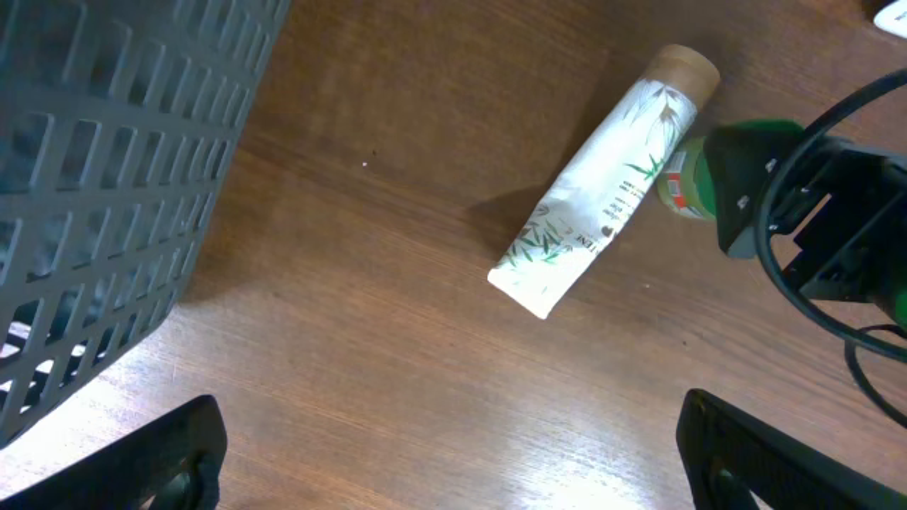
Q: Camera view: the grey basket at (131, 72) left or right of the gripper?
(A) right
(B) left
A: (B)
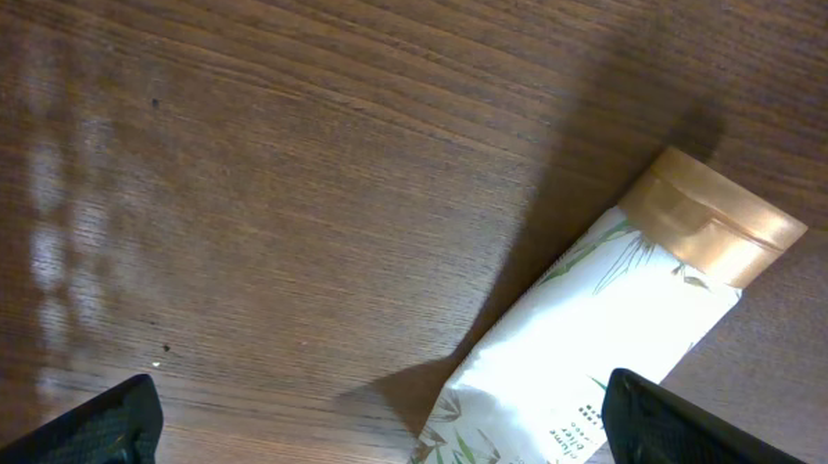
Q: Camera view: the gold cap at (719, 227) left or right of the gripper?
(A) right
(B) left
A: (A)
